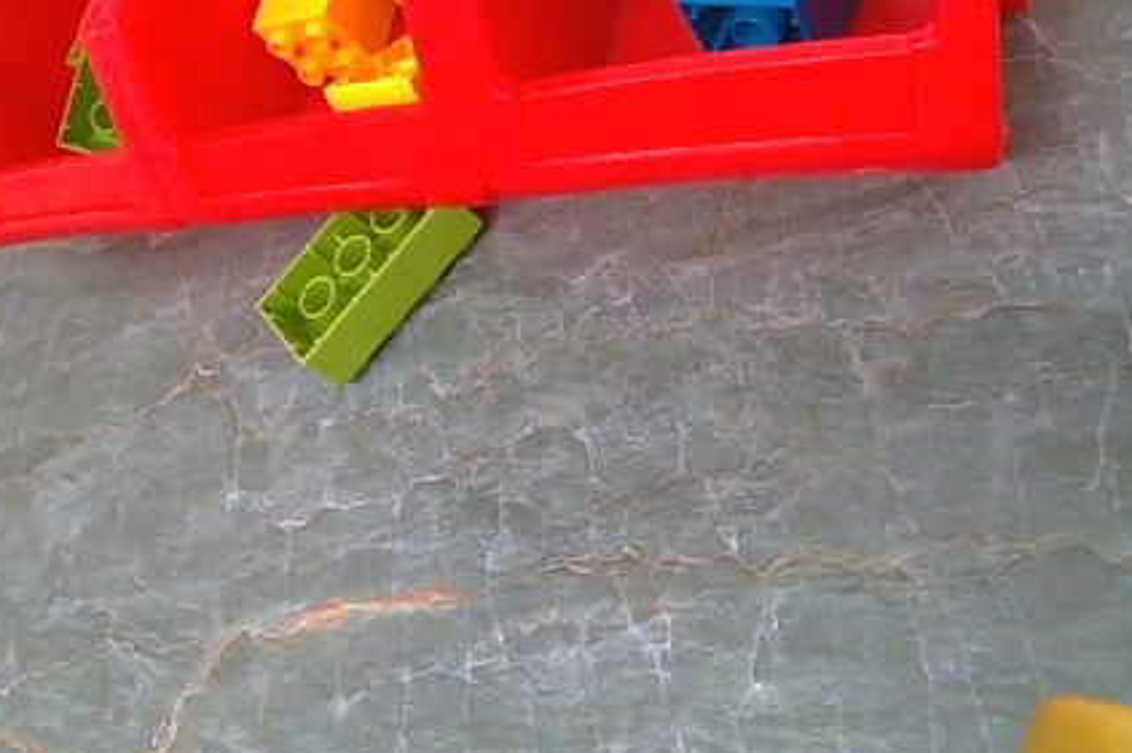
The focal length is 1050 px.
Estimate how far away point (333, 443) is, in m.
0.309
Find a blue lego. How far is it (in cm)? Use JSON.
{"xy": [736, 12], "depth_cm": 24.8}
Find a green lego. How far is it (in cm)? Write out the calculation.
Position in the image: (366, 269)
Opposite edges: (295, 354), (415, 213)
Apparent size = sqrt((415 - 295)^2 + (354 - 213)^2) = 185 px
Real size ≈ 5.3 cm
Distance = focal length * real size / apparent size = 1050 * 5.3 / 185 = 30.1 cm
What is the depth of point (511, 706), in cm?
24.8
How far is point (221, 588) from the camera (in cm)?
31.1
